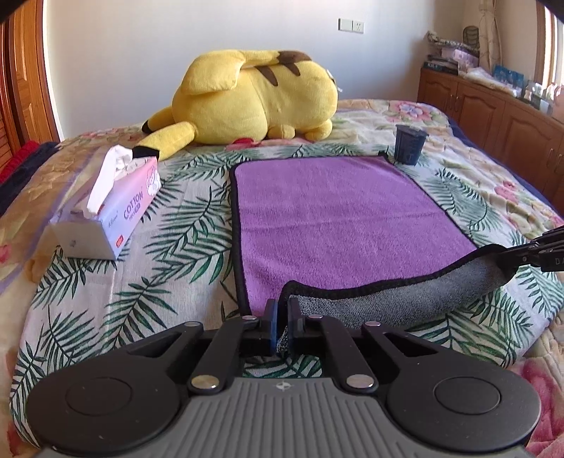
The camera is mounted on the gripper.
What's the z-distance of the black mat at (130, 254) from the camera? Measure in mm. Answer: not in frame
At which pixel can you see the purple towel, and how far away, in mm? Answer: (338, 218), 296mm
